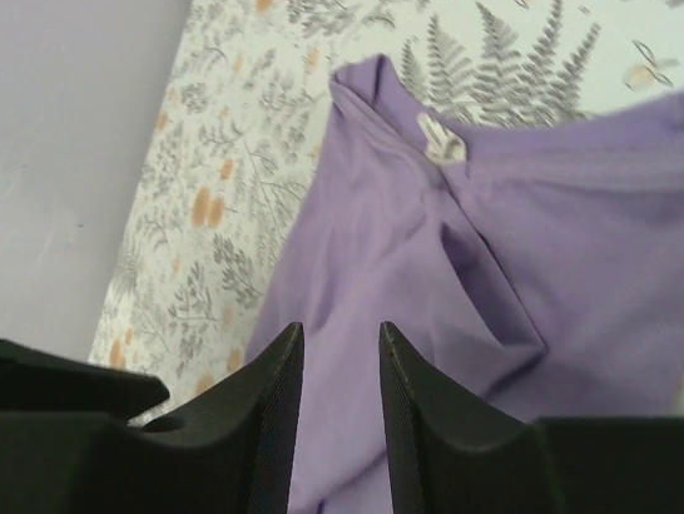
> what's the x/y/z offset of the small label from the fingertips in centimetres? camera axes: x right, y down, z forward
[4.8, -7.3, 7.5]
